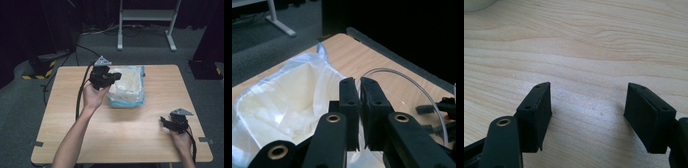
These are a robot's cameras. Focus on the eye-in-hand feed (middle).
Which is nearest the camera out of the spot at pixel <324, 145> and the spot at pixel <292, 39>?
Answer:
The spot at pixel <324, 145>.
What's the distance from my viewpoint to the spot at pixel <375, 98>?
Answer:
8.6 cm.
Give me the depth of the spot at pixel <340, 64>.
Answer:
52.9 cm.
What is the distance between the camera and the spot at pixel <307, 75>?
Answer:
31.2 cm.
